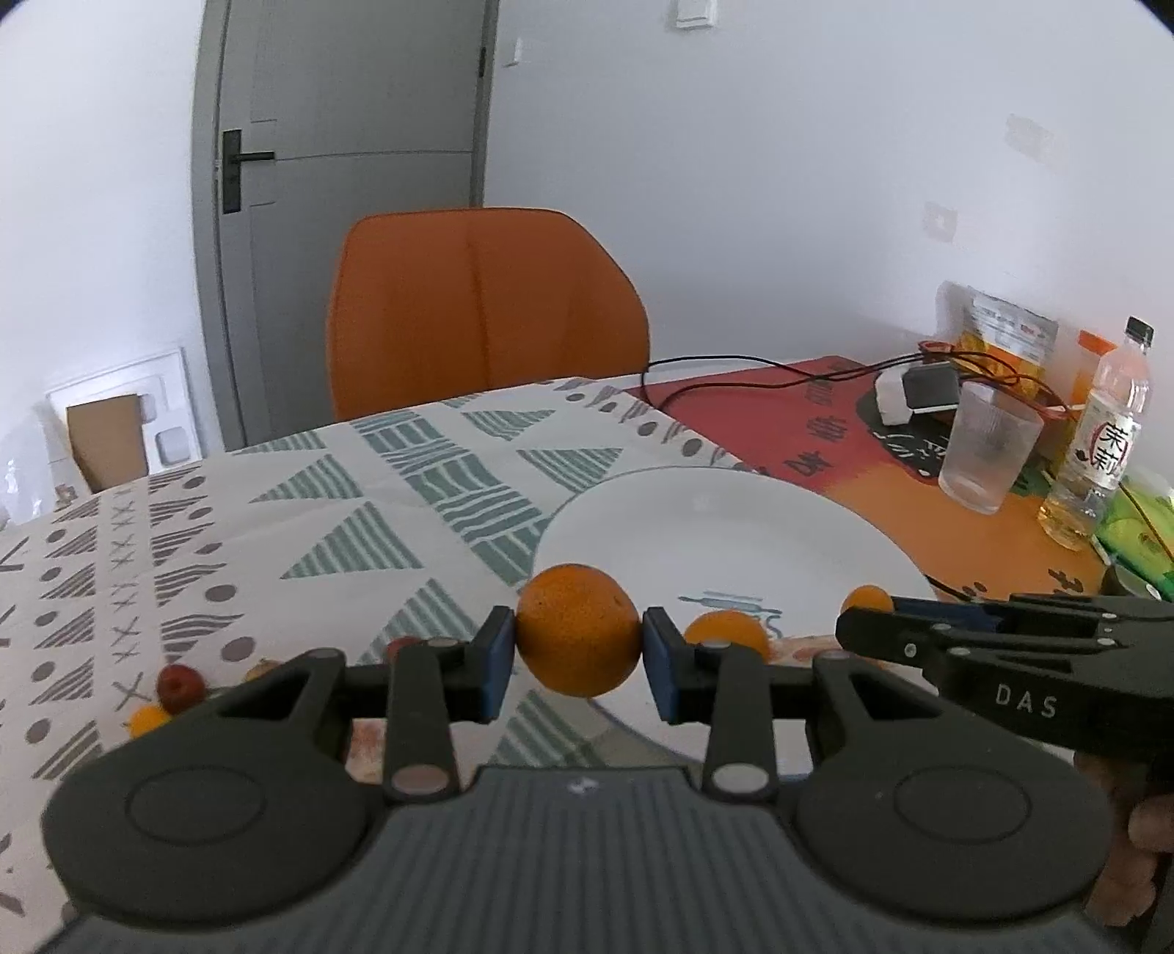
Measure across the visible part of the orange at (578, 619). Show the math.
True size ≈ 3.7 cm
Endpoints: (578, 564), (578, 696)
Apparent size = 696 − 564 = 132 px
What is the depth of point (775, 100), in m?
0.71
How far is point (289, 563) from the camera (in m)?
0.27
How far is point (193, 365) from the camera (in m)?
1.21
